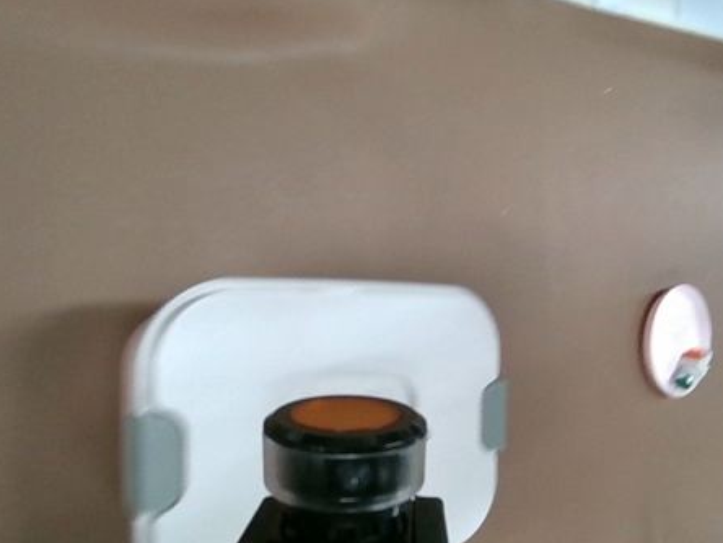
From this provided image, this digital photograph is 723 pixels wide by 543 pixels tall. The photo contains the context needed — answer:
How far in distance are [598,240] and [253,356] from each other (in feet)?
2.087

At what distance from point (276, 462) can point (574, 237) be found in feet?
2.665

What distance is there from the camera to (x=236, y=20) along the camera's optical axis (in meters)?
0.605

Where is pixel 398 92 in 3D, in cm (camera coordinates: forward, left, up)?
(71.0, -4.1, 19.7)

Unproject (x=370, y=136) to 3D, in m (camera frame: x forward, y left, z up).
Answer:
(0.688, -0.010, 0.144)

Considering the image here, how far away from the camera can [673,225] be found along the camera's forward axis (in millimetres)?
1023

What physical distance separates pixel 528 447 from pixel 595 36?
58.8 centimetres

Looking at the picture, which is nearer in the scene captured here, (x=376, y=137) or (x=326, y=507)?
(x=326, y=507)

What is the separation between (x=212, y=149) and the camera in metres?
0.592

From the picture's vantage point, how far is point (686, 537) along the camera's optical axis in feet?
3.423

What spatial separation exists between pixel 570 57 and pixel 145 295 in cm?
65.8

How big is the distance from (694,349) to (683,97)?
0.422 metres

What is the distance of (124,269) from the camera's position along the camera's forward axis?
1.792ft

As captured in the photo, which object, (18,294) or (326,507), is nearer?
(326,507)

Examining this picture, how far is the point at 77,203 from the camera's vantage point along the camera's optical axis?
20.80 inches

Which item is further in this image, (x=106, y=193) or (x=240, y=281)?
(x=106, y=193)

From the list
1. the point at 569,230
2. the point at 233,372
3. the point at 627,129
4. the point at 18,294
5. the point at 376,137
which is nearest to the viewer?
the point at 233,372

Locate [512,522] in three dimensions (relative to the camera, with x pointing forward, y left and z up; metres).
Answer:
(0.801, -0.198, -0.330)

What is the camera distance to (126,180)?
1.804 feet

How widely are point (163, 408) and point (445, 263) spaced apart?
418 mm

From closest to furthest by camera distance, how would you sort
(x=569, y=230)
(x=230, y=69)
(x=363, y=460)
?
(x=363, y=460), (x=230, y=69), (x=569, y=230)

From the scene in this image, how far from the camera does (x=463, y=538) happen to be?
55.6 cm

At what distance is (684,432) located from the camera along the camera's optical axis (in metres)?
1.042
